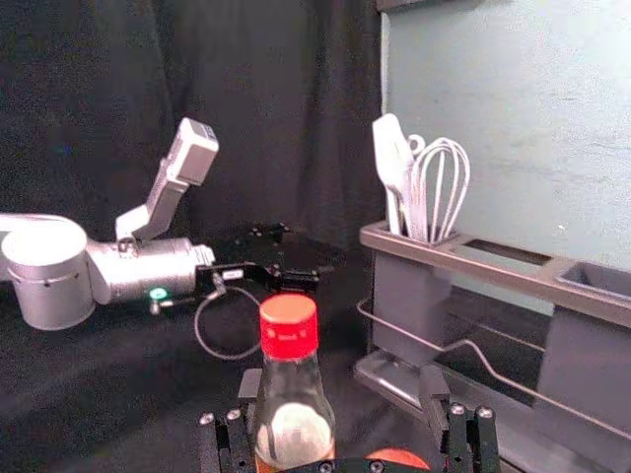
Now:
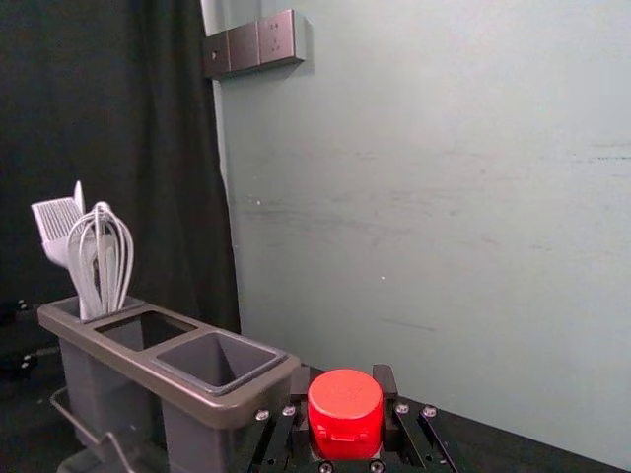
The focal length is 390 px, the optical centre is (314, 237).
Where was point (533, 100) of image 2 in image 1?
out of view
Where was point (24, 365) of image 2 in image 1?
[316, 278]
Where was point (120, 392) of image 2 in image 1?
[436, 308]
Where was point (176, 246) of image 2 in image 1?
[333, 183]
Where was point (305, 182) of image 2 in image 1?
[480, 124]
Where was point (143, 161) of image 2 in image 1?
[312, 97]
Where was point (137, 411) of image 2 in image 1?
[440, 326]
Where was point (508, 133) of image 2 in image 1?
out of view
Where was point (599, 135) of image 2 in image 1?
out of view
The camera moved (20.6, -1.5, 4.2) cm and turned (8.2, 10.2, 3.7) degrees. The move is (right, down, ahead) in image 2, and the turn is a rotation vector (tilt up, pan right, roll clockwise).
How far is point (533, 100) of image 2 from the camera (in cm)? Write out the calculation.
Match in image 1: out of view, so can't triangulate
Depth: about 57.8 cm
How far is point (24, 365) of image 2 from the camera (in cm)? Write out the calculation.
Match in image 1: (316, 278)
Lens distortion: small
Without the rotation = (316, 278) rotated by (-8.2, -10.2, -3.7) degrees = (250, 339)
Parallax in x = 250 - 24 = 226 px
Pixels from centre = 250 - 314 = -64 px
Depth = (focal length * move right - pixels from centre * move ahead) / parallax = (390 * 20.6 - (-64) * 4.2) / 226 = (8034 - (-268.8)) / 226 = 8302.8 / 226 = 36.7 cm
